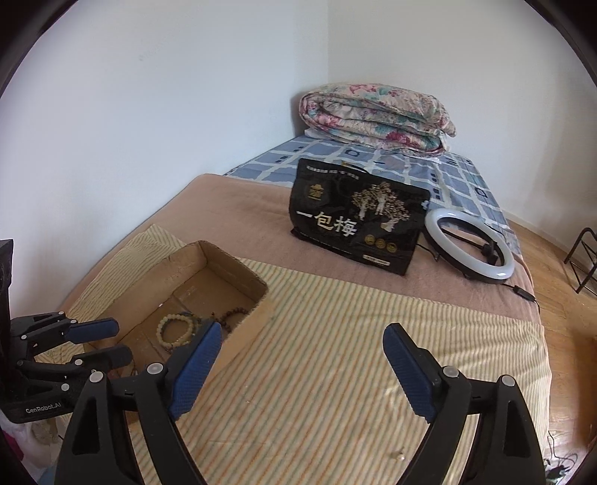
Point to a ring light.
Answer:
(470, 242)

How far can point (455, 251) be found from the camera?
1.188 ft

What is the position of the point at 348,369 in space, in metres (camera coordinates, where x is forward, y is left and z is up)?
(0.255, -0.060, -0.136)

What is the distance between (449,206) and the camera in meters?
0.585

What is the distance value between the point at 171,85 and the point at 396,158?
2.913ft

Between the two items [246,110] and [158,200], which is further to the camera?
[246,110]

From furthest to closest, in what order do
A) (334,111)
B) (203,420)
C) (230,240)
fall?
(334,111) → (230,240) → (203,420)

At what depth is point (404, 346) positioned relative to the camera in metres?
0.086

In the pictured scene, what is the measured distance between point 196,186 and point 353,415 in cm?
65.6

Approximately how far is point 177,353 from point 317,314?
251mm

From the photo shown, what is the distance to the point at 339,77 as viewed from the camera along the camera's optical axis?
1132mm

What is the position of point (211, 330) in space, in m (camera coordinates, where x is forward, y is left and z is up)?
(0.100, 0.042, -0.034)

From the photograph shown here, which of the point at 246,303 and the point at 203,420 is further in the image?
the point at 246,303

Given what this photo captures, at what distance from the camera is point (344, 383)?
24.3 cm

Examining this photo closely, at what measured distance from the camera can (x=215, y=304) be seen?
320mm

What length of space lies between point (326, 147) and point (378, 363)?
2.977 feet

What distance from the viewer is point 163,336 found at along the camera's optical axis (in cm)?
27.9

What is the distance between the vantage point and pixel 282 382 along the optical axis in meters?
0.245
